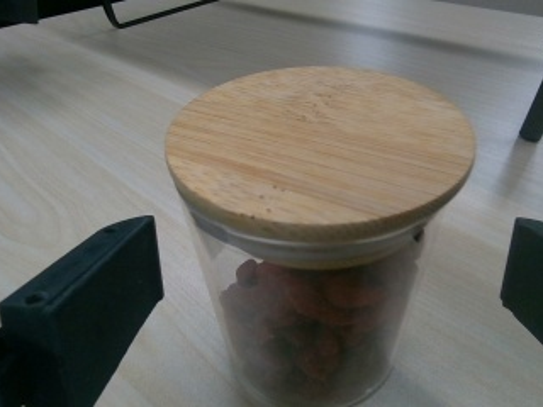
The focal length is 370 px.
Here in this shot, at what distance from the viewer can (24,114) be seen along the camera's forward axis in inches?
13.18

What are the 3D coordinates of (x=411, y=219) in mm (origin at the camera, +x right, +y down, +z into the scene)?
(30, 3, 77)

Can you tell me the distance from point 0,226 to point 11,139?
0.355 feet

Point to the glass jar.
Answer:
[318,255]

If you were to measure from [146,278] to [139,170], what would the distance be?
0.615ft

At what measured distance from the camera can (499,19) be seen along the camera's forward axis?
0.512 meters

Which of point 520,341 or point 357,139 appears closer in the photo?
point 357,139

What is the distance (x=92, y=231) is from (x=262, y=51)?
0.314m

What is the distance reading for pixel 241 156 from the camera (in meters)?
0.094

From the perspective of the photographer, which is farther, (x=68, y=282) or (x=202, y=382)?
(x=202, y=382)

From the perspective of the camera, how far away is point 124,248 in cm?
7.9

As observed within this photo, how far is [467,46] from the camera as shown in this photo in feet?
1.434

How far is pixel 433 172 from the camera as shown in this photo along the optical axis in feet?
0.276

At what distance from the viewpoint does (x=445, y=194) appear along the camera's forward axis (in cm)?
7.9

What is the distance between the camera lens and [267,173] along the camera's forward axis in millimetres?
89

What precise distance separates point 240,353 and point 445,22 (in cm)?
55.5

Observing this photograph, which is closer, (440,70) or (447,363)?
(447,363)

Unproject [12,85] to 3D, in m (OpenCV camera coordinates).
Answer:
(-0.256, -0.117, 0.383)
